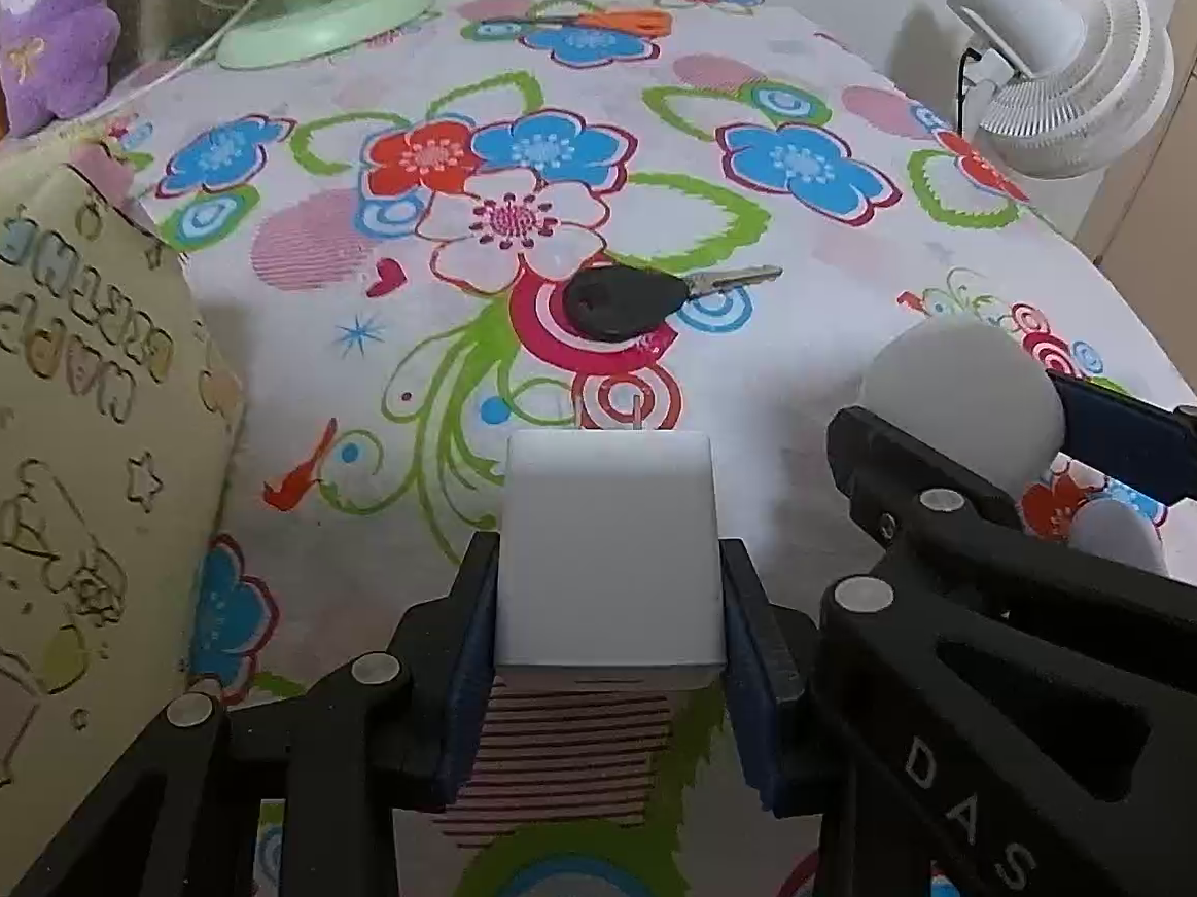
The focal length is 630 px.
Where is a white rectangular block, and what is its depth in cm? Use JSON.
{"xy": [608, 562], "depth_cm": 10.3}
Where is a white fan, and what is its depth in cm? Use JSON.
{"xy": [1071, 79], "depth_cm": 46.0}
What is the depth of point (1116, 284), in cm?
92.1
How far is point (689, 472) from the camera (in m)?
0.113
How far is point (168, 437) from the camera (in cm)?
12.4
